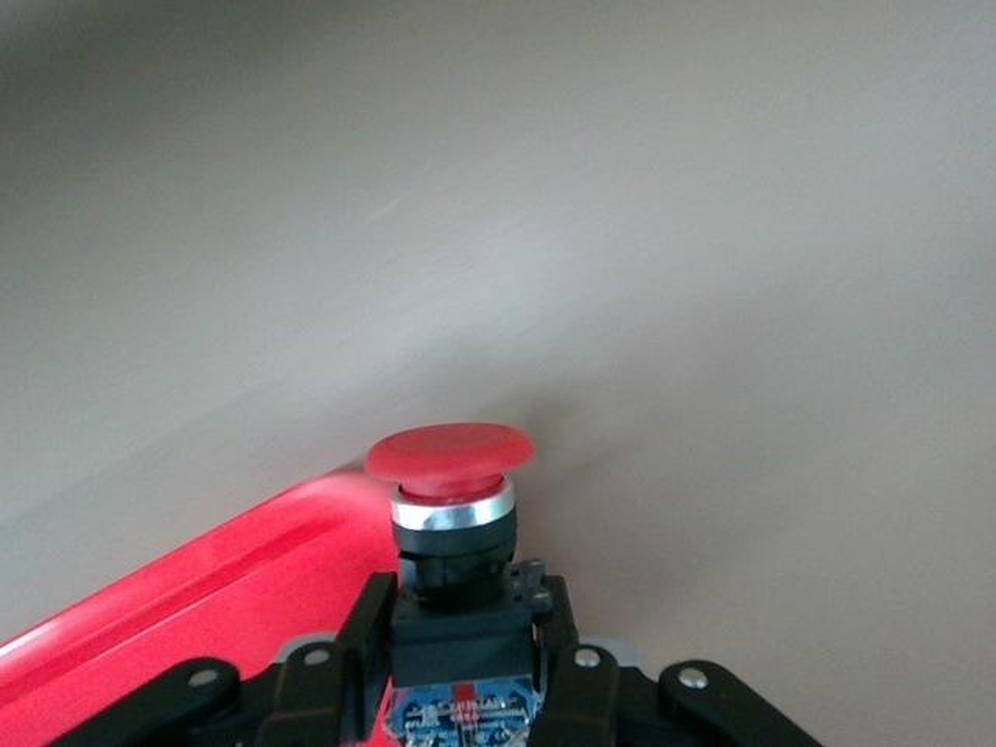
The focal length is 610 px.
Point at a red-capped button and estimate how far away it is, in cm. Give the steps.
Pixel: (452, 462)
Opposite edges: (369, 472), (530, 454)
Size in the image = sqrt((530 - 369)^2 + (472 - 454)^2) = 162 px
True size ≈ 3.9 cm
Distance = focal length * true size / size in the image = 610 * 3.9 / 162 = 14.7 cm
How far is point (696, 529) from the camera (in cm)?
25.3
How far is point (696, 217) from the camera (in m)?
0.247
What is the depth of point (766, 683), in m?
0.256
